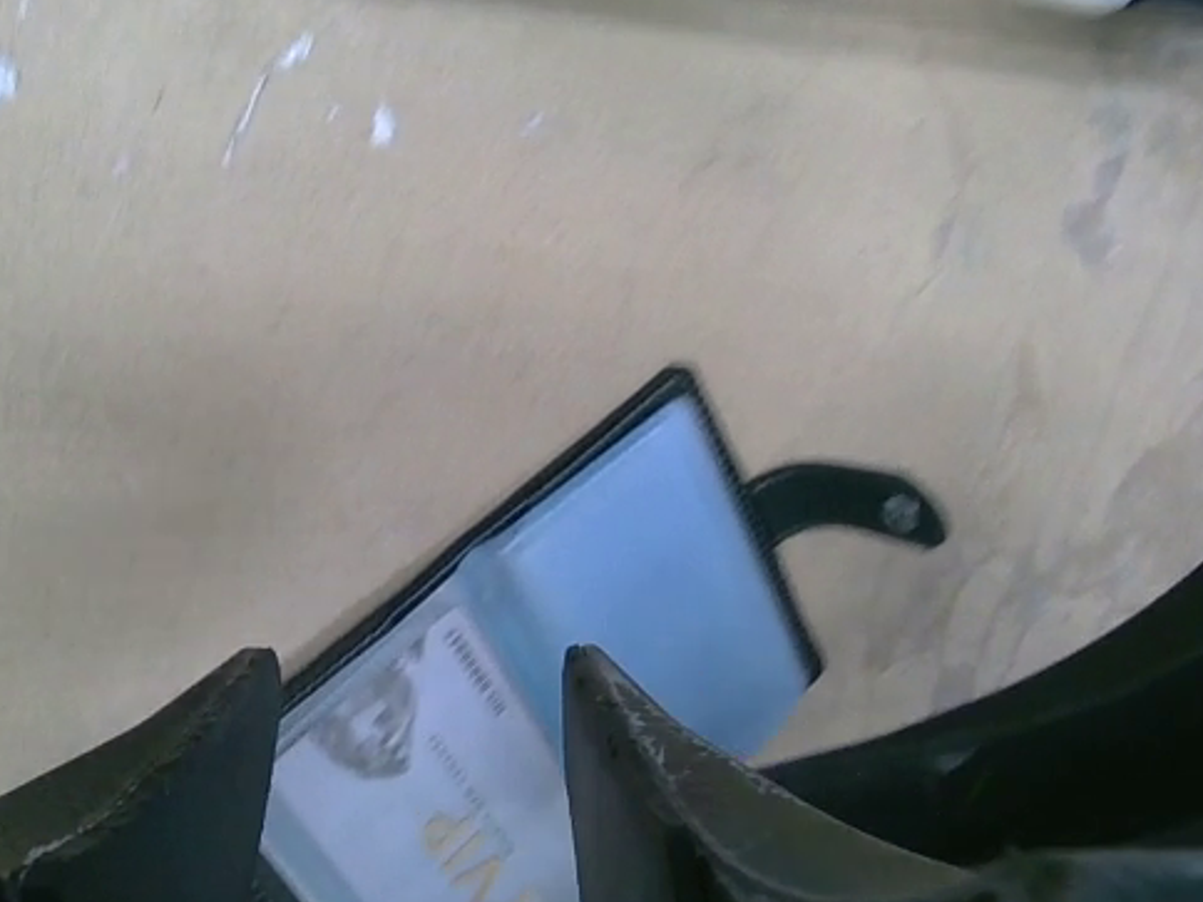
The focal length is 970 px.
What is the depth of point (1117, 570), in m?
0.37
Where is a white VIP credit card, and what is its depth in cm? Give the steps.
Position in the image: (423, 781)
Endpoints: (352, 891), (544, 736)
Size in pixels = √((544 − 352)² + (891 − 736)²) = 247 px
True size ≈ 5.4 cm
Depth = focal length × true size / size in pixels = 970 × 5.4 / 247 = 21.2 cm
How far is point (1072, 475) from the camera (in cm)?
34.4
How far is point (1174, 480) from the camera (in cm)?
38.3
